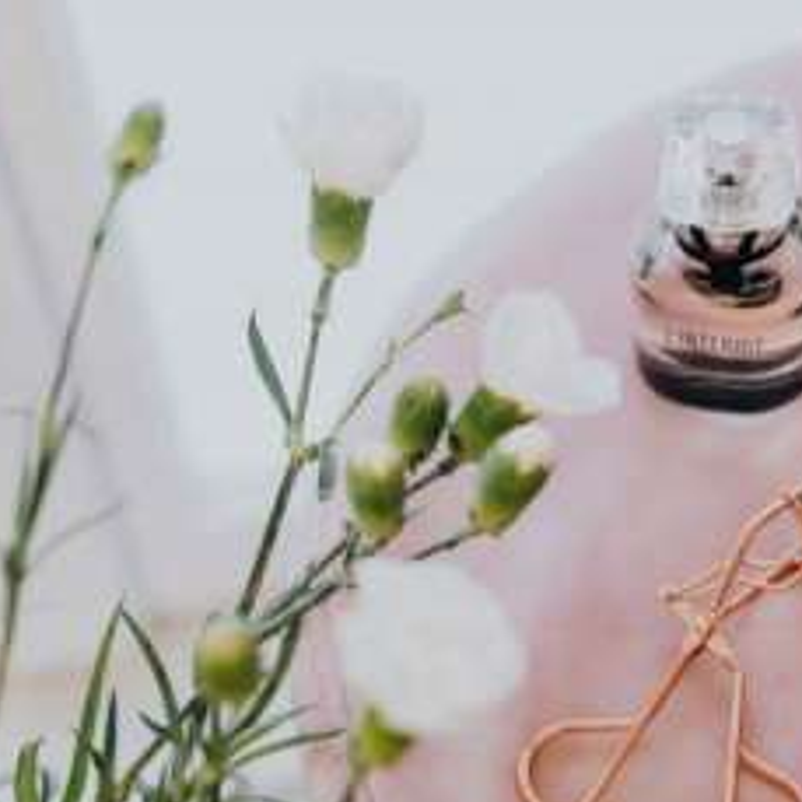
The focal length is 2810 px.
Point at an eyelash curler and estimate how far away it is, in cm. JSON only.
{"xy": [705, 635], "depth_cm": 70.6}
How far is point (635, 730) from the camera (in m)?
0.70
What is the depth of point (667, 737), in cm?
69.8
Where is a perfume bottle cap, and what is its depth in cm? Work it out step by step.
Pixel: (730, 166)
Edge pixels: (660, 187), (796, 141)
Size in the image = √((796 - 660)² + (187 - 141)²) = 144 px
Actual size ≈ 3.7 cm
Depth = focal length · actual size / size in the image = 2810 · 3.7 / 144 = 72.2 cm
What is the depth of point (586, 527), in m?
0.73
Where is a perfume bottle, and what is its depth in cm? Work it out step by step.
Pixel: (730, 260)
Edge pixels: (726, 408), (733, 99)
Size in the image = √((733 - 726)² + (408 - 99)²) = 309 px
Actual size ≈ 7.9 cm
Depth = focal length · actual size / size in the image = 2810 · 7.9 / 309 = 71.8 cm
